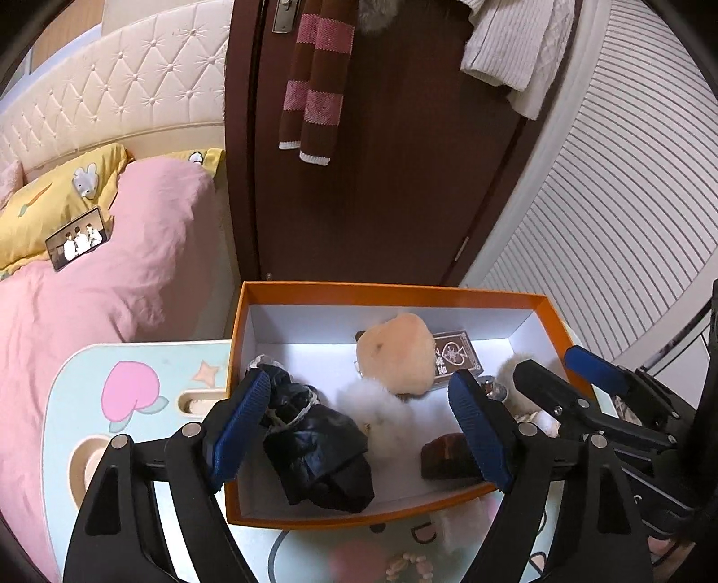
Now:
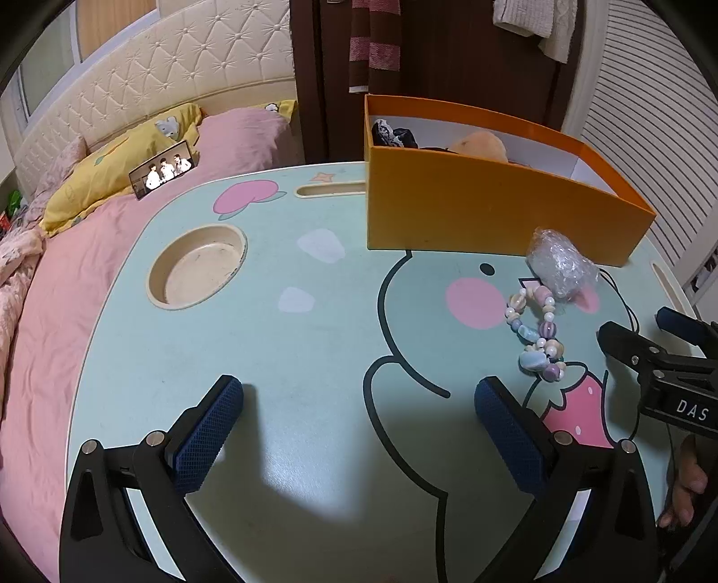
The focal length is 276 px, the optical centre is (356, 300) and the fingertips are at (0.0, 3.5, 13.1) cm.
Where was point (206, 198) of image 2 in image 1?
[95, 377]
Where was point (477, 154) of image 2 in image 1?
[388, 382]
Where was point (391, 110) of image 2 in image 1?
[279, 299]
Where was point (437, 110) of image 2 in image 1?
[343, 293]
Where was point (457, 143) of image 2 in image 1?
[370, 347]
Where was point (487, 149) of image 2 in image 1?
[405, 361]
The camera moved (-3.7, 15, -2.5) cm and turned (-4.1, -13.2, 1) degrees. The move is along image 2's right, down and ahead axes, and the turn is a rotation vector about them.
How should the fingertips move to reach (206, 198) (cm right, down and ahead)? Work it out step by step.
In image 1: (95, 377)
Lens distortion: too large to triangulate
Depth by eye ≈ 21.3 cm
Right of the camera ≈ -13.8 cm
Down from the camera ≈ -9.3 cm
From the fingertips = (right, down, depth) - fingertips = (-13.8, -9.3, 21.3) - (0.0, 3.5, 13.1) = (-13.8, -12.8, 8.2) cm
Would the fingertips close on that exact spot? no
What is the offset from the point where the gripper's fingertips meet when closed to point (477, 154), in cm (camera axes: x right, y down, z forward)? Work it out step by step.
In image 1: (388, 382)
Lens distortion: too large to triangulate
Depth by eye ≈ 18.7 cm
Right of the camera ≈ 9.8 cm
Down from the camera ≈ -11.9 cm
From the fingertips = (right, down, depth) - fingertips = (9.8, -11.9, 18.7) - (0.0, 3.5, 13.1) = (9.8, -15.4, 5.6) cm
Would the fingertips close on that exact spot? no
